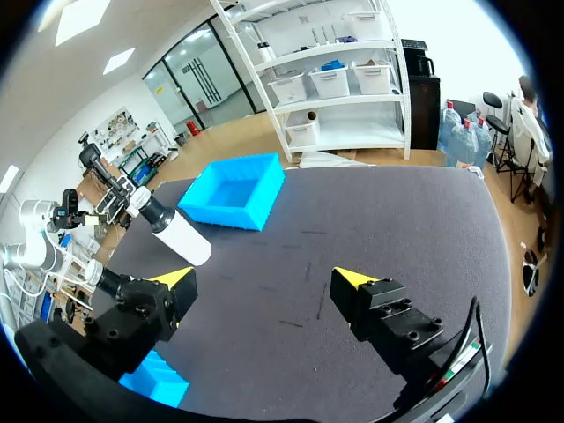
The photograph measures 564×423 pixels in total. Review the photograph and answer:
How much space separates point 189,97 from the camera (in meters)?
3.745

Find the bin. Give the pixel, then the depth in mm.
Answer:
[233, 190], 495 mm

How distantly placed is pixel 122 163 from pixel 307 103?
4283 mm

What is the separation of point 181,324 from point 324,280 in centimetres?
28.7

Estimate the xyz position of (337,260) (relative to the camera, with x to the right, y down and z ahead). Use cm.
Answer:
(10.4, 8.5, 27.2)

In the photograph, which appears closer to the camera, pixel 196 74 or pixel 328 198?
pixel 328 198

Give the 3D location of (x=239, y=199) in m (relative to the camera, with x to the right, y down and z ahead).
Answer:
(-0.081, -0.017, 0.462)

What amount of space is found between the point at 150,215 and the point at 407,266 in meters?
0.419

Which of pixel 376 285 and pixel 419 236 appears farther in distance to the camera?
pixel 419 236

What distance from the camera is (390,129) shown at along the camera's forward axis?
1.265 m

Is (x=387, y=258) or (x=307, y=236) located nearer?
(x=387, y=258)

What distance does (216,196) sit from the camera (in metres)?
0.511

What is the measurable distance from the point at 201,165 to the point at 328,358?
3063 millimetres

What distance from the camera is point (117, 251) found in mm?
581

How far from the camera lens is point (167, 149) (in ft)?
14.258

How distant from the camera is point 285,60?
102.8 cm

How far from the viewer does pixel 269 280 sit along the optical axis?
0.294 meters

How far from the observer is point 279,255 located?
322 mm
